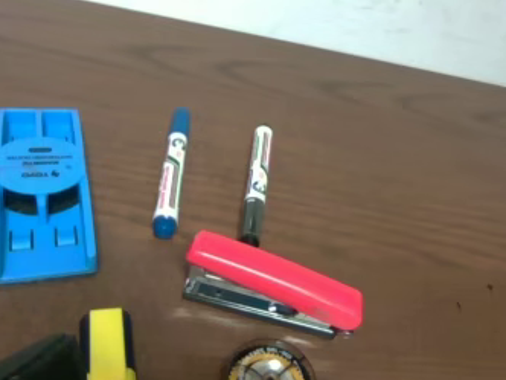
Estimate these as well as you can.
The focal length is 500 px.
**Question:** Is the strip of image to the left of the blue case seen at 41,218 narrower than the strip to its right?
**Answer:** yes

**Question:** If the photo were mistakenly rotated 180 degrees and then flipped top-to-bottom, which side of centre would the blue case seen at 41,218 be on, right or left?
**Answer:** right

